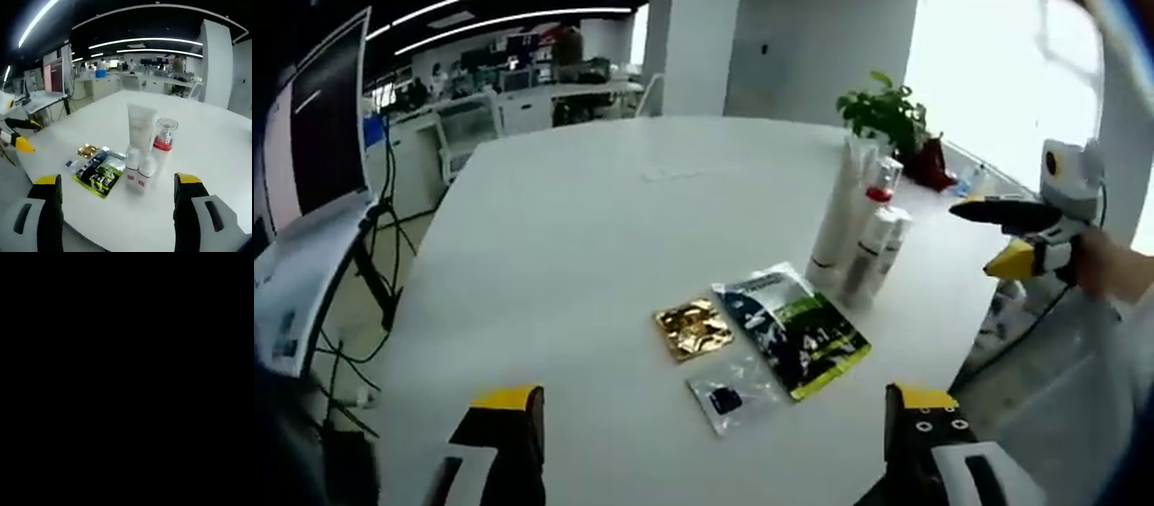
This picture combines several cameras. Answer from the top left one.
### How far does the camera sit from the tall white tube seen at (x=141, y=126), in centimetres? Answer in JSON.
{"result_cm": 21.7}

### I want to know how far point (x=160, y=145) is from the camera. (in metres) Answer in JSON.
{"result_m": 0.199}

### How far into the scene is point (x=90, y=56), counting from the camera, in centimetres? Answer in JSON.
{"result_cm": 421.8}

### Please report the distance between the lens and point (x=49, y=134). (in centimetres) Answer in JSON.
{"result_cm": 46.2}

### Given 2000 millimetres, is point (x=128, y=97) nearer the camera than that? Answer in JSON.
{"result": true}

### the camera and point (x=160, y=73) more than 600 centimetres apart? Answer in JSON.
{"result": false}

